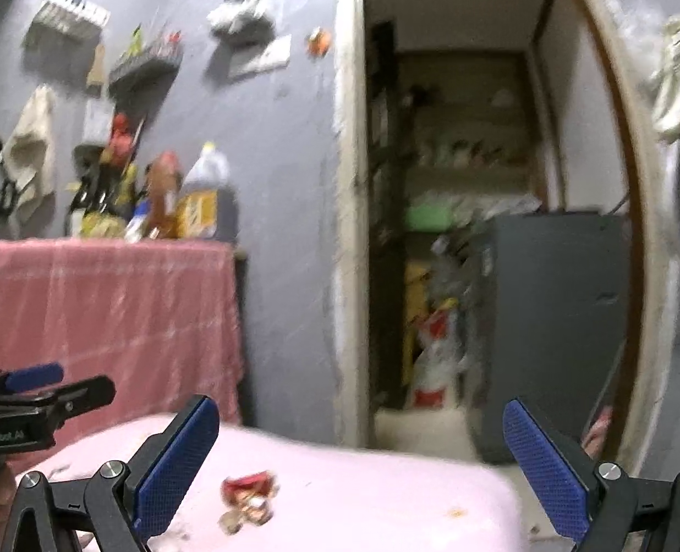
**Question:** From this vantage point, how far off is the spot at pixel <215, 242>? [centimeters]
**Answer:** Approx. 68.8 centimeters

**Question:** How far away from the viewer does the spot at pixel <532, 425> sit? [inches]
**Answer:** Approx. 3.1 inches

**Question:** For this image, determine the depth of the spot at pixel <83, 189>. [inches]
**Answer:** Approx. 27.1 inches

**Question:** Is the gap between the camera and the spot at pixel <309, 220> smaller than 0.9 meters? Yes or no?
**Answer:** Yes

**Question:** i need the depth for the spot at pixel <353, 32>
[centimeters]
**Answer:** Approx. 67.2 centimeters

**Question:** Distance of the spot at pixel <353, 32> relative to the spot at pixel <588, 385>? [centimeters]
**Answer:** Approx. 124.6 centimeters

